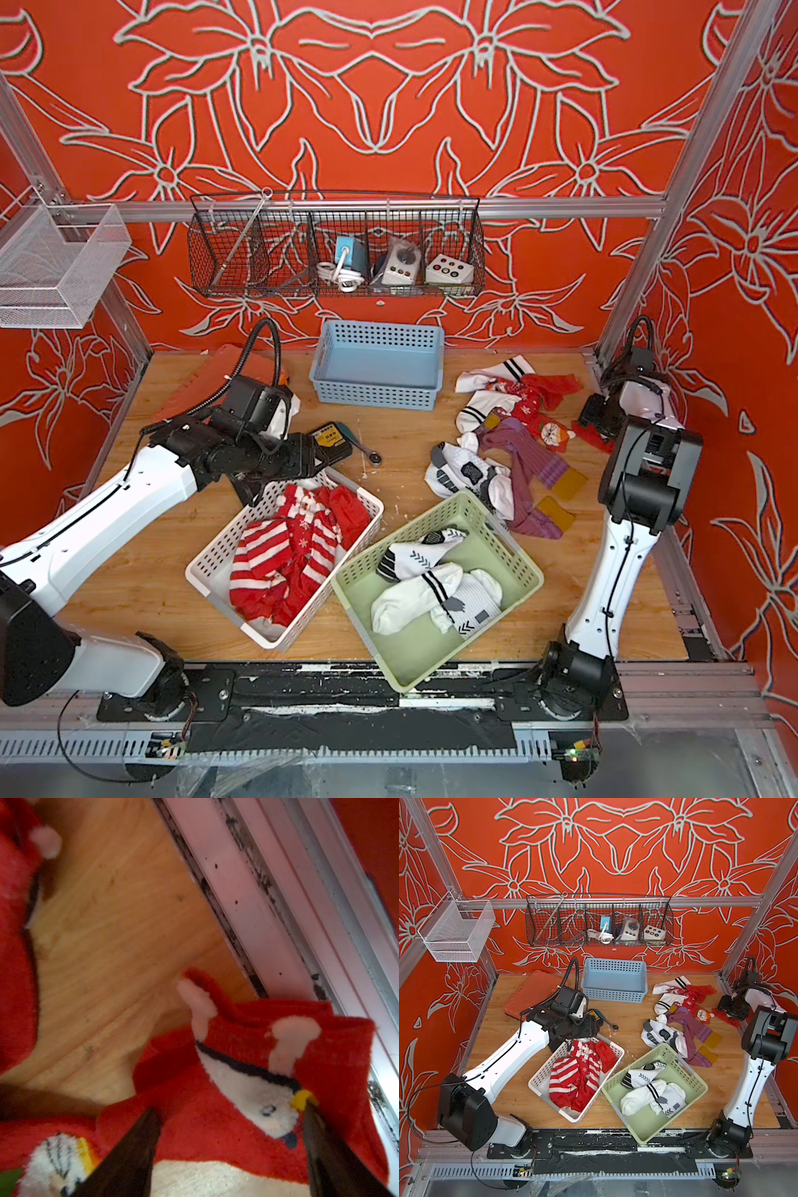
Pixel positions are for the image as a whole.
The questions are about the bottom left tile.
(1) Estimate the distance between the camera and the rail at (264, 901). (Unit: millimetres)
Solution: The depth is 114 mm.
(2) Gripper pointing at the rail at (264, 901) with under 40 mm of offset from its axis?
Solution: No
